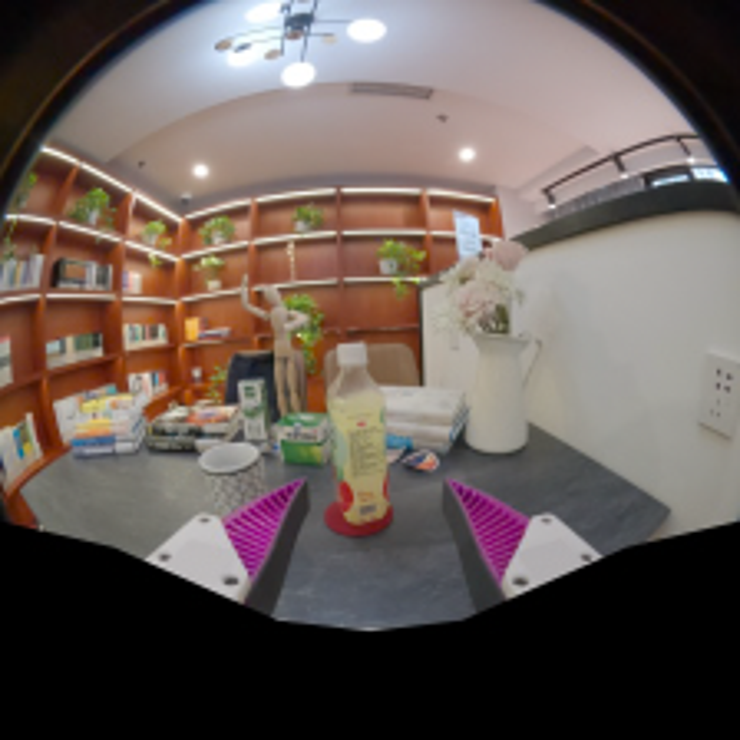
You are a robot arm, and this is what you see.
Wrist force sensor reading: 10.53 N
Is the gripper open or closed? The gripper is open.
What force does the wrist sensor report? 10.53 N
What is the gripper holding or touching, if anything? It is not holding or touching anything.
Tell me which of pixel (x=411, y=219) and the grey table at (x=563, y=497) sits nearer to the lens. grey table at (x=563, y=497)
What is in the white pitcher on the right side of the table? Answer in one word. Flowers
